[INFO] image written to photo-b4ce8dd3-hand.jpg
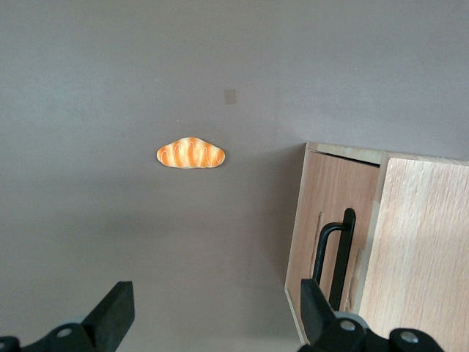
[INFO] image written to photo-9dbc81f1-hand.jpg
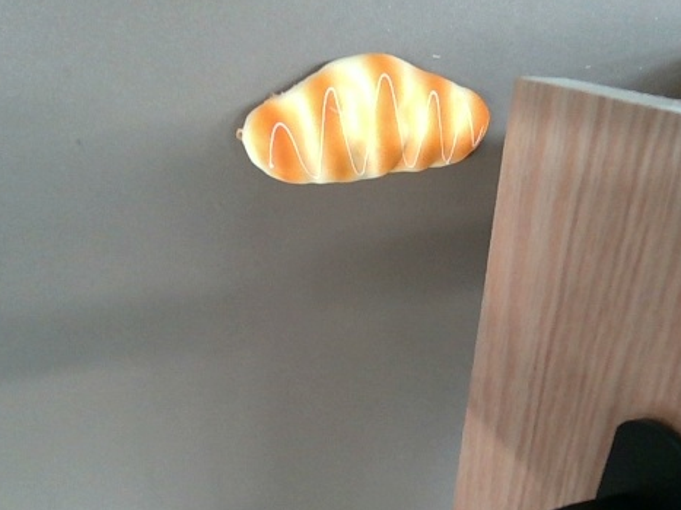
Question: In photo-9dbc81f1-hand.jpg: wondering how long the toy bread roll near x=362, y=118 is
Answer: close to 0.134 m

